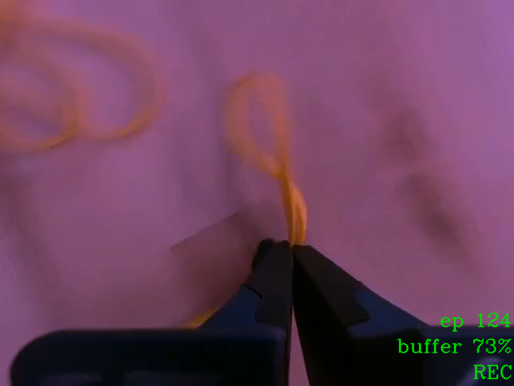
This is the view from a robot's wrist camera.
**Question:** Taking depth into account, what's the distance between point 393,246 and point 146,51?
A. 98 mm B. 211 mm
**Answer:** A. 98 mm

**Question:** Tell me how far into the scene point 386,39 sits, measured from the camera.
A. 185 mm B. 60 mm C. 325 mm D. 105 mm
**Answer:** D. 105 mm

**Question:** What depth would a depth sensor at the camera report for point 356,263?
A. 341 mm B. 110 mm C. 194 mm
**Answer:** B. 110 mm

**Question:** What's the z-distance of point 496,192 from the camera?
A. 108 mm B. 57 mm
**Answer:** A. 108 mm

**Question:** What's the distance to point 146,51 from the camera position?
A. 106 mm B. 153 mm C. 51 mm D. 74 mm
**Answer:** A. 106 mm

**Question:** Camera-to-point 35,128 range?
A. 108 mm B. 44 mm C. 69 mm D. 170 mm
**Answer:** A. 108 mm

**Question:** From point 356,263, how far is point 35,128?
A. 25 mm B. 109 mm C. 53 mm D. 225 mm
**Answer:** B. 109 mm

